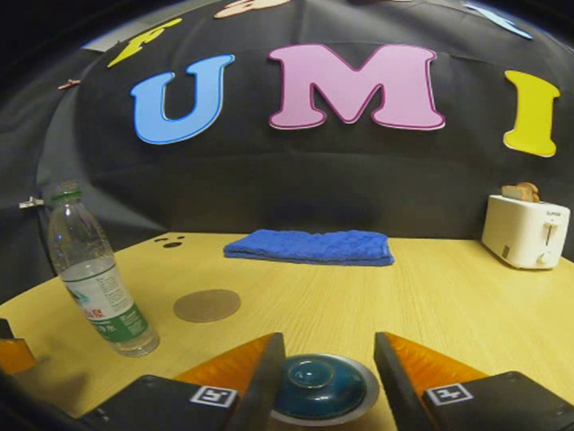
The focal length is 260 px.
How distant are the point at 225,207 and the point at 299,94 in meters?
0.382

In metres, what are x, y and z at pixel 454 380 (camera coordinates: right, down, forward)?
(0.064, 0.074, 0.065)

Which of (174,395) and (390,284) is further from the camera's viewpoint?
(390,284)

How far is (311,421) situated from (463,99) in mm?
678

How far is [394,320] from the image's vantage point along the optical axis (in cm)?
27.2

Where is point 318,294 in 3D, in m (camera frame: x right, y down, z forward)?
(0.045, 0.133, 0.362)

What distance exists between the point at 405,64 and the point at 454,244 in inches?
20.35

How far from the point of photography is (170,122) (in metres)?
0.615

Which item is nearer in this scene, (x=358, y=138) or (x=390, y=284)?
(x=390, y=284)

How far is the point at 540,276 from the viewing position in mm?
296

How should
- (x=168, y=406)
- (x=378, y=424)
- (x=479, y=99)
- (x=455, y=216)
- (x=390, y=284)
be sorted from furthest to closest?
(x=455, y=216) > (x=479, y=99) > (x=390, y=284) > (x=378, y=424) > (x=168, y=406)

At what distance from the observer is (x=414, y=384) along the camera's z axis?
7.0 cm

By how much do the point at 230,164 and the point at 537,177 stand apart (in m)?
0.802

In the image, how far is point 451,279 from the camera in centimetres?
35.8

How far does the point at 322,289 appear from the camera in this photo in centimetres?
37.6

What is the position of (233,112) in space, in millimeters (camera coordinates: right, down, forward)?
(-141, -293, 588)

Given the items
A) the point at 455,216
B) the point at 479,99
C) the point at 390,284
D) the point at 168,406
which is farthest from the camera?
the point at 455,216

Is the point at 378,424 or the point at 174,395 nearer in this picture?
the point at 174,395

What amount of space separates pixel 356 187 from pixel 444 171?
218 millimetres

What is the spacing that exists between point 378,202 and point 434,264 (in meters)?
0.222

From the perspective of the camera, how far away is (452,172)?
0.504 meters

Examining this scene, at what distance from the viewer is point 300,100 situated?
54.2 centimetres

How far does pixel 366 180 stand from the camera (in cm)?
57.2
